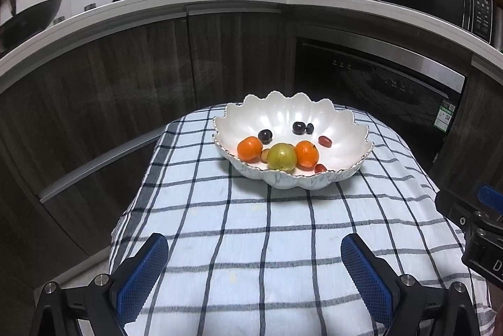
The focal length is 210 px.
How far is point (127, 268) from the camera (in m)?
0.073
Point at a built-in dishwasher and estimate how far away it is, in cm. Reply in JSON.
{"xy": [378, 90], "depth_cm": 54.1}
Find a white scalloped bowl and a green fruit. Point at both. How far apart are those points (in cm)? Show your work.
White scalloped bowl: pixel (344, 143), depth ≈ 40.1 cm
Green fruit: pixel (282, 156), depth ≈ 32.9 cm
Difference in the image plane ≈ 14.2 cm
Depth difference = 40.1 − 32.9 = 7.2 cm
Straight-line distance = √(difference in the image plane² + depth difference²) = √(14.2² + 7.2²) = 15.9 cm
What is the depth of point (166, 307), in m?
0.188
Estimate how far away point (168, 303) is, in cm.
19.2
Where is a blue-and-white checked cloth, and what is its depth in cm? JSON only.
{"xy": [274, 251], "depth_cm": 25.6}
